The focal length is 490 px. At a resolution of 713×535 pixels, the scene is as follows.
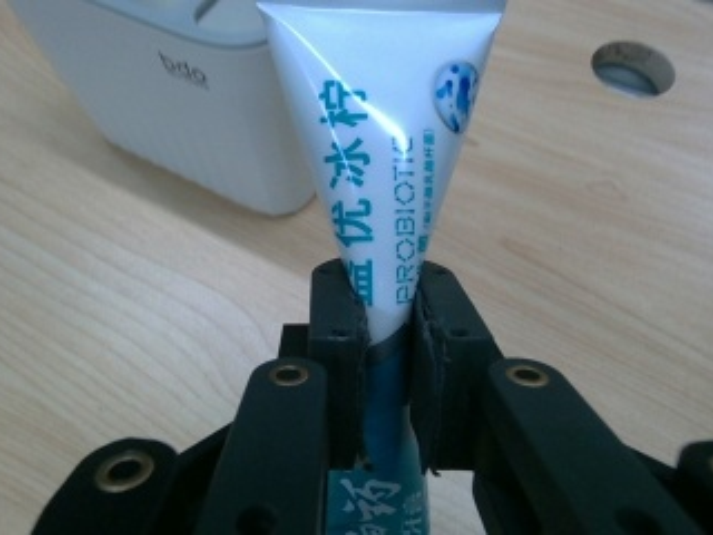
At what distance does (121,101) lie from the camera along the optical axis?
0.726 feet

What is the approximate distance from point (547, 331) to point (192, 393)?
0.546ft

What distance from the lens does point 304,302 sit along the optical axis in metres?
0.236

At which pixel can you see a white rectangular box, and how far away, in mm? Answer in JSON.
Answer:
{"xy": [165, 92], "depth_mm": 195}

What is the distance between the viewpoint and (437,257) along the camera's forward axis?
0.248 meters

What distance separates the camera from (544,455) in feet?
0.182

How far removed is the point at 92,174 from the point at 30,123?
0.063m

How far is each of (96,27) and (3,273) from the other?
14.1 cm

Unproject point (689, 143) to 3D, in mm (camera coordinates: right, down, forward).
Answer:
(190, -71, 283)

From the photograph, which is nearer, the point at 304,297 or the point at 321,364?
the point at 321,364

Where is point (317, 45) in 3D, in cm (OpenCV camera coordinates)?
(-0.6, -3.3, 7.1)

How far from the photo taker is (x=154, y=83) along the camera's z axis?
7.62 inches

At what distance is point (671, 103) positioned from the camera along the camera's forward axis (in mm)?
297

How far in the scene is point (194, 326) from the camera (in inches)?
9.02

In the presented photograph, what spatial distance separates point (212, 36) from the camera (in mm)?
156

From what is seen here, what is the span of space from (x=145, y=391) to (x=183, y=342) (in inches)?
1.07

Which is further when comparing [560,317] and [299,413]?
[560,317]

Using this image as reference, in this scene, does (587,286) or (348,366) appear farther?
(587,286)
